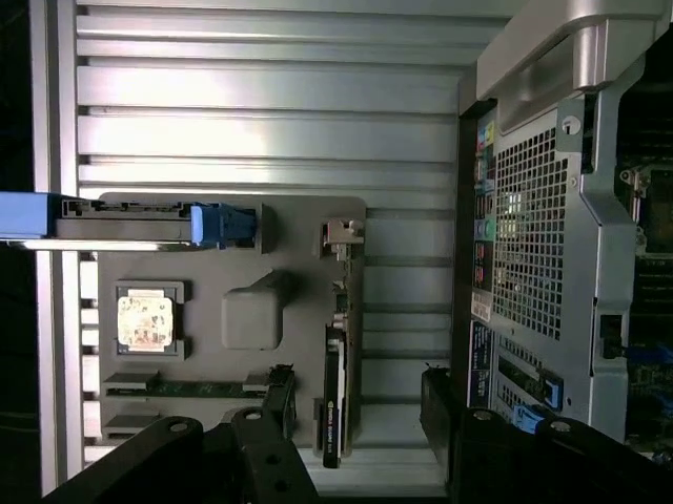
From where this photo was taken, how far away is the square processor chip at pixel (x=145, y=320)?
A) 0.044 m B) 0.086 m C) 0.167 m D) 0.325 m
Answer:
D) 0.325 m
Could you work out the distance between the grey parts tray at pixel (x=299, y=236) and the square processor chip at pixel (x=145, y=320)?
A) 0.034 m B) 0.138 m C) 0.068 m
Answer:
B) 0.138 m
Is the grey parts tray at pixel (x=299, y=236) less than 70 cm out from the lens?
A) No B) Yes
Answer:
B) Yes
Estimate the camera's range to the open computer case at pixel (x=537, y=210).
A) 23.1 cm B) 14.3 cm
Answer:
A) 23.1 cm
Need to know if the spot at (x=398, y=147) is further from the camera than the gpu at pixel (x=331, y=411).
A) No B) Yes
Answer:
B) Yes
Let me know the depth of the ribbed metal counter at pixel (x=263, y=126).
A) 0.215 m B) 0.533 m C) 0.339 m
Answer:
C) 0.339 m
